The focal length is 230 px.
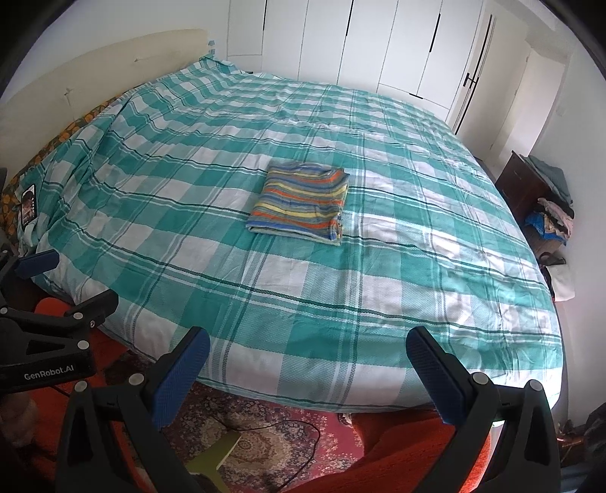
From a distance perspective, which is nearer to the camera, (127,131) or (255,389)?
(255,389)

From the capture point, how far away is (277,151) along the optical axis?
0.646m

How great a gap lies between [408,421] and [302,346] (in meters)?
0.224

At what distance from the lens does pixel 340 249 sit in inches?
17.38

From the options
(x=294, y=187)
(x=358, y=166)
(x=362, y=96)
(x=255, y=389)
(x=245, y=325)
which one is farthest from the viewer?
(x=362, y=96)

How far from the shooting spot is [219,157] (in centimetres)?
61.3

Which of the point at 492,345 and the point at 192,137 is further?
the point at 192,137

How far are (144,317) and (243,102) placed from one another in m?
1.074

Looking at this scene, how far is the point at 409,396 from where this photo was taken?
0.284 m

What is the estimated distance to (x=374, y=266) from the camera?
0.423m

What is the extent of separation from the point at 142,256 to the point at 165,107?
31.24 inches

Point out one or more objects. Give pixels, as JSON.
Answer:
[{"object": "dark cabinet", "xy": [521, 186]}]

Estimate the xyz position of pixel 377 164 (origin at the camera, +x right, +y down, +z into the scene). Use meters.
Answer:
(0.215, -0.291, 0.647)

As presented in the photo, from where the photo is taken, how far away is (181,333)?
1.004ft

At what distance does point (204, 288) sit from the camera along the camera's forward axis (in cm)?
35.7

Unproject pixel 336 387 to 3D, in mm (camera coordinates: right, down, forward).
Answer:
(42, 175, 286)

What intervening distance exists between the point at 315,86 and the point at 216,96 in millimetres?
645

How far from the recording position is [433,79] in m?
1.467
